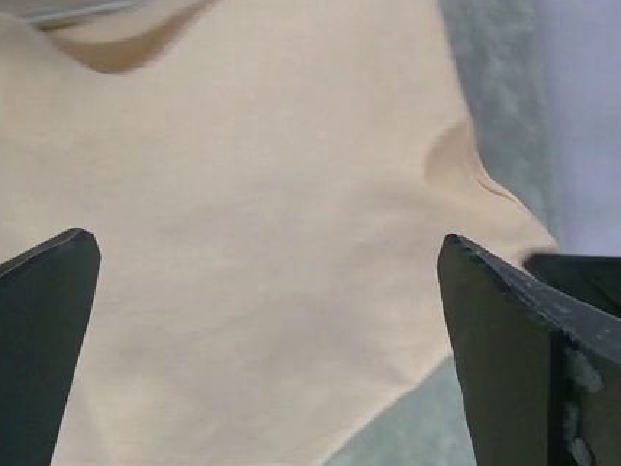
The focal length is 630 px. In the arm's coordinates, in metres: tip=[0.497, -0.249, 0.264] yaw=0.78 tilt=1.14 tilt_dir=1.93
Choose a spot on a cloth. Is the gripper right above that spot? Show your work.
Cloth: pixel (231, 127)
Spot straight below the gripper: (7, 231)
Offset right in the image ≈ 0.145 m
Offset up in the image ≈ 0.069 m
Image right, in the arm's axes = (cos(yaw), sin(yaw)) = (cos(0.78), sin(0.78)) = (0.711, 0.703)
Image up, in the arm's axes = (-sin(yaw), cos(yaw)) = (-0.703, 0.711)
Move = offset right × image right + offset up × image up = 0.145 × (0.711, 0.703) + 0.069 × (-0.703, 0.711) = (0.055, 0.151) m
Goal = tip + move = (0.497, -0.249) + (0.055, 0.151) = (0.552, -0.098) m
Distance to move = √(0.055² + 0.151²) = 0.161 m
Lined up (within 0.02 m)? 0.161 ≥ 0.02, so no
